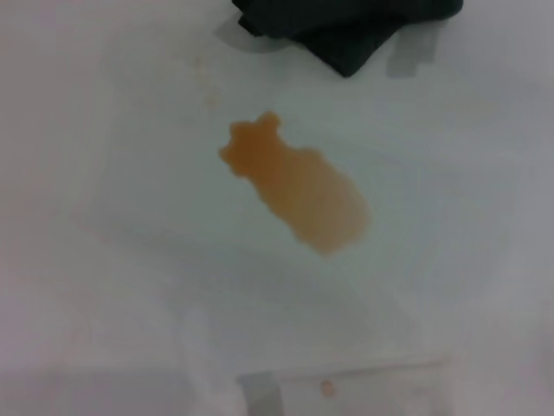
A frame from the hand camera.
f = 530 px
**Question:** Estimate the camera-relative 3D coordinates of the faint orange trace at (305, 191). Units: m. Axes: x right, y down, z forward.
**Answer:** [0.019, -0.011, 0.290]

